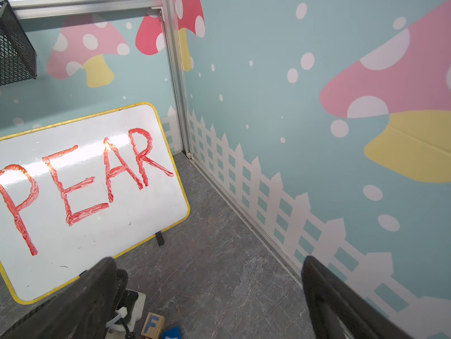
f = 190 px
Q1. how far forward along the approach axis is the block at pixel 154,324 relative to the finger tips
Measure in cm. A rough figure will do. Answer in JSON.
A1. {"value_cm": 11}

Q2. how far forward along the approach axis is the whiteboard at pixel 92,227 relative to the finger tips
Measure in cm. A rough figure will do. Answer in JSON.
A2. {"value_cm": 23}

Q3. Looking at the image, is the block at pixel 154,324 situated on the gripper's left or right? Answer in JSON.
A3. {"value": "left"}

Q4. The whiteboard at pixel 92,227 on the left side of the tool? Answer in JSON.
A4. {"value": true}

